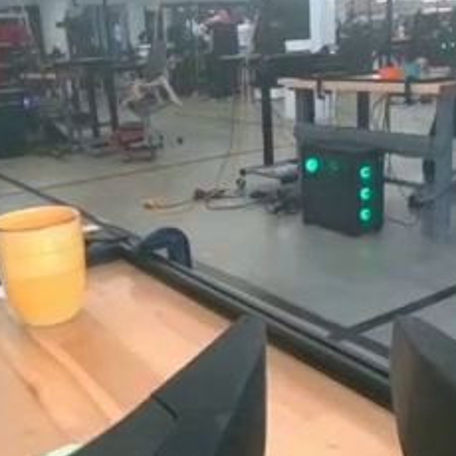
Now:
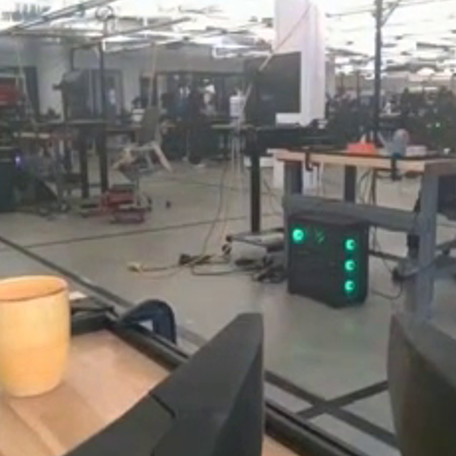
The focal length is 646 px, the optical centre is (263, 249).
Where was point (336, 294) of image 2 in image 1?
[351, 223]
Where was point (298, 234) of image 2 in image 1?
[312, 164]
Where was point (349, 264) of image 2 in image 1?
[365, 192]
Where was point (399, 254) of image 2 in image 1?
[415, 181]
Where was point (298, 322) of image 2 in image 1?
[314, 251]
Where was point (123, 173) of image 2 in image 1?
[133, 110]
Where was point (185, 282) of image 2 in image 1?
[201, 217]
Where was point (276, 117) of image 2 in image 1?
[286, 45]
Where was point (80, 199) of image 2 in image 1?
[91, 139]
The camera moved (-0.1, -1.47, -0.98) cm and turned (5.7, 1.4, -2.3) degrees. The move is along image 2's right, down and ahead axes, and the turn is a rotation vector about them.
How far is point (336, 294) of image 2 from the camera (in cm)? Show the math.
Match in image 1: (351, 223)
Lens distortion: small
With the camera's turn undone = (351, 223) rotated by (-5.7, -1.4, 2.3) degrees = (335, 291)
Disparity in y = 291 - 294 = -3 px, too small to triangulate
Depth ≈ 369.6 cm
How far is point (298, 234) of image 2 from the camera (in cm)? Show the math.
Match in image 1: (312, 164)
Lens distortion: small
With the camera's turn undone = (312, 164) rotated by (-5.7, -1.4, 2.3) degrees = (298, 231)
Disparity in y = 231 - 234 = -3 px, too small to triangulate
Depth ≈ 378.9 cm
